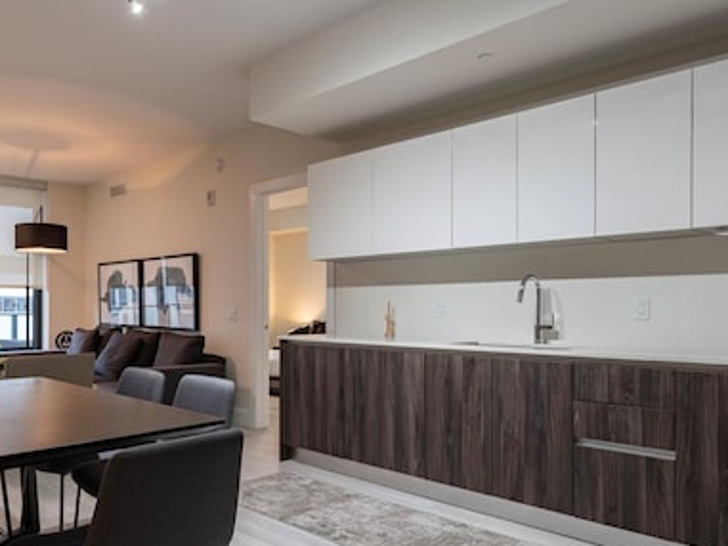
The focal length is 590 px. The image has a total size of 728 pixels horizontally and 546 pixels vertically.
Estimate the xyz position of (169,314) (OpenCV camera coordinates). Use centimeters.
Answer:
(-214, 45, 626)

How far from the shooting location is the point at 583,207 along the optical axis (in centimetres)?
327

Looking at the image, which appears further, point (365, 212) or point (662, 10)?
point (365, 212)

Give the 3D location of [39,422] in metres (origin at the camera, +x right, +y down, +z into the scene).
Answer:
(-1.11, 0.51, 1.86)

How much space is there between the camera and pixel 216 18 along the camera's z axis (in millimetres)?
3379

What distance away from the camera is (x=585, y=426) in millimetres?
3020

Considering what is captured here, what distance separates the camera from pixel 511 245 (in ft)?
11.9

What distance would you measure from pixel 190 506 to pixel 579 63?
3.10 m

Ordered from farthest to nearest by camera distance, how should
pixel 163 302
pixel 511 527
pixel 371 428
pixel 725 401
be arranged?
1. pixel 163 302
2. pixel 371 428
3. pixel 511 527
4. pixel 725 401

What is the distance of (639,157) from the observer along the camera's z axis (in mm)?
3103

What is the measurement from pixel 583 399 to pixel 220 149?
4157 millimetres

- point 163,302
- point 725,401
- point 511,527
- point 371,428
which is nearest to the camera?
point 725,401

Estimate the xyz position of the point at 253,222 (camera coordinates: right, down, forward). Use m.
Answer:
(-1.04, -0.46, 5.42)

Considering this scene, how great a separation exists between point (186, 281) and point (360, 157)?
9.04 ft

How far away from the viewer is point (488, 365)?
3341 mm

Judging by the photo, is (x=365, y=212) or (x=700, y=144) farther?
(x=365, y=212)

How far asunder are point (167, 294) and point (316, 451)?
3.01m

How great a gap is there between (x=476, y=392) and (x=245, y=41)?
2.52m

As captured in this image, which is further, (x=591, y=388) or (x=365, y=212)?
(x=365, y=212)

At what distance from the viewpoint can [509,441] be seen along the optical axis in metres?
3.25

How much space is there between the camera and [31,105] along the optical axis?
4.57 m

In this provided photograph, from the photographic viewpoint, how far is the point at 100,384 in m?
5.36

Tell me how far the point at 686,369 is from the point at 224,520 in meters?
2.15
